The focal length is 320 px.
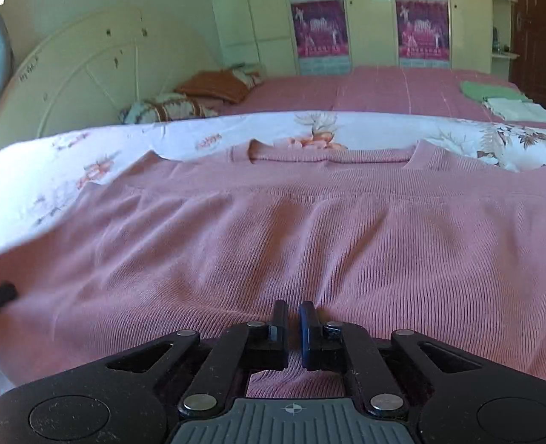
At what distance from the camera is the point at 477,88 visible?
1110 mm

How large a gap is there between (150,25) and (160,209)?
5.534 feet

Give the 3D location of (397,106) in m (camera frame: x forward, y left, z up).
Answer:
(1.039, -0.445, 0.424)

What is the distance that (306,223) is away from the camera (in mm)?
201

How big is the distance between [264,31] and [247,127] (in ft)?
7.047

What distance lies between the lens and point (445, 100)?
104.8cm

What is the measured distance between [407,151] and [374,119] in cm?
8.6

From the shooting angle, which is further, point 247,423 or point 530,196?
point 530,196

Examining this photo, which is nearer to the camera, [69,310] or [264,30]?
[69,310]

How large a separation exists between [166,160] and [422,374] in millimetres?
325

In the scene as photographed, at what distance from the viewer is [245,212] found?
218mm

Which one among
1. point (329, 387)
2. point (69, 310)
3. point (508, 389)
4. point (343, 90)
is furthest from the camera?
point (343, 90)

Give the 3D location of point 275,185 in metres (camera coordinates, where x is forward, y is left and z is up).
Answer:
(0.254, -0.002, 0.029)

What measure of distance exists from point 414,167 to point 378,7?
7.126 feet

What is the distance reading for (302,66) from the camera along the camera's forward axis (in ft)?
7.165

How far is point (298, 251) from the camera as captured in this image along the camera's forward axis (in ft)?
0.602

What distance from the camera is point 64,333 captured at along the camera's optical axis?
0.150 meters

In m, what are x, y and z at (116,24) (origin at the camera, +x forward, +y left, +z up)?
(1.189, 0.770, 0.954)

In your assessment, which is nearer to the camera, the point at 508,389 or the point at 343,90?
the point at 508,389

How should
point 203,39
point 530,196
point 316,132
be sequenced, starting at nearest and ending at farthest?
point 530,196, point 316,132, point 203,39

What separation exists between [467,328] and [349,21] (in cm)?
233.1

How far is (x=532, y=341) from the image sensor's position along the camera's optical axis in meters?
0.110

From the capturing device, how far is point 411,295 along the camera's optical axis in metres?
0.142
